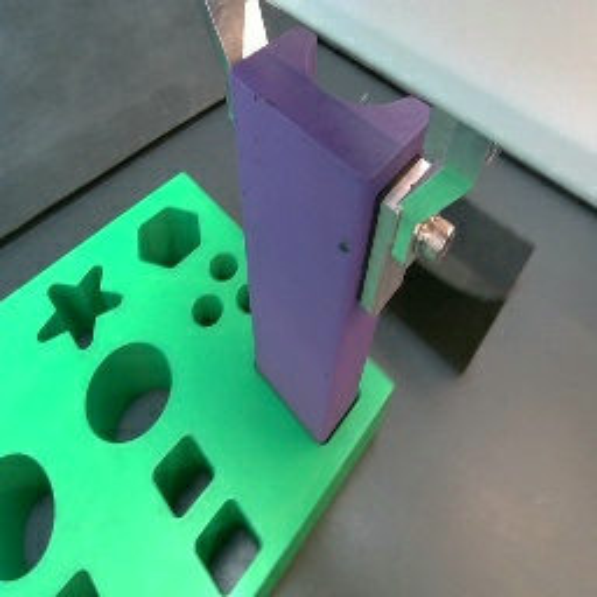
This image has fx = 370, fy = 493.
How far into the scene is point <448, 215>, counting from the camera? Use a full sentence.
The distance from the camera to point <448, 215> comes out to 33.7 cm.

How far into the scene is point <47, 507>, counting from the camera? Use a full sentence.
The distance from the camera to point <47, 507> comes out to 23.2 cm.

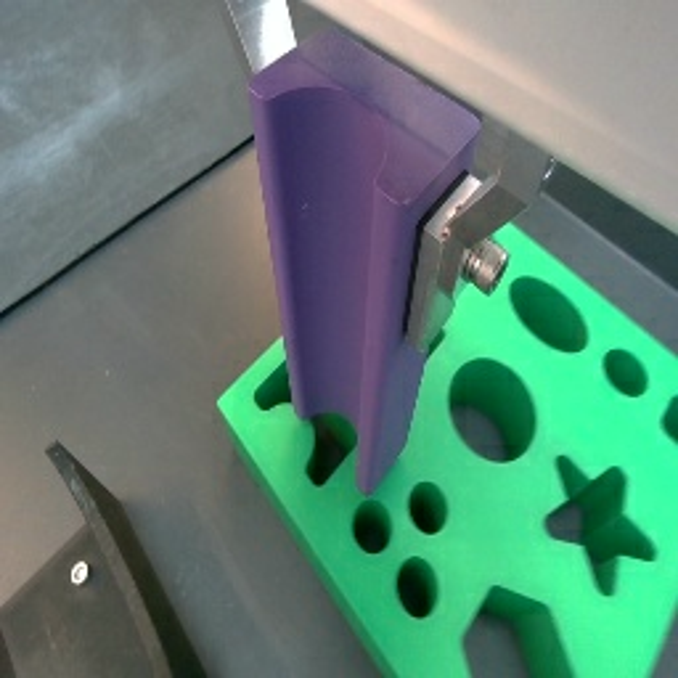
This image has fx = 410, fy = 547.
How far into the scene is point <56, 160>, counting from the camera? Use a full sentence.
The distance from the camera to point <56, 160> comes out to 34.8 cm.

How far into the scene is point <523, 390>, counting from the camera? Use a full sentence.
The distance from the camera to point <523, 390> comes out to 25.2 cm.

